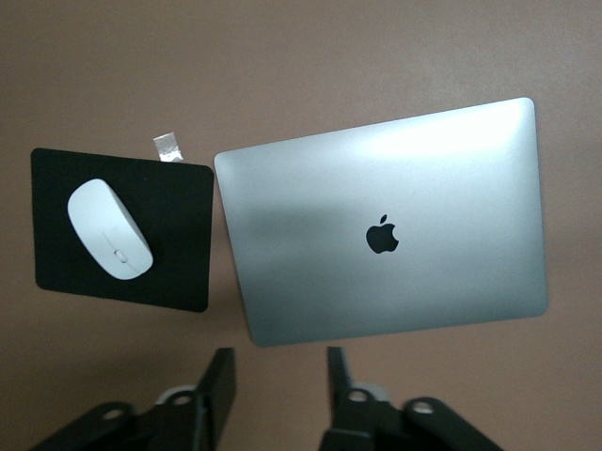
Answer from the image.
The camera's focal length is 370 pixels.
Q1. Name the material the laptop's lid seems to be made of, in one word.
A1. Metal

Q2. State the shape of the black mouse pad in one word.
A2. Rectangular

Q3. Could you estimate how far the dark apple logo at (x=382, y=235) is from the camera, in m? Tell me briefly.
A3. That's 0.363 m.

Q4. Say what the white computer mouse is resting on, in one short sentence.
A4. The white mouse is on the black mouse pad.

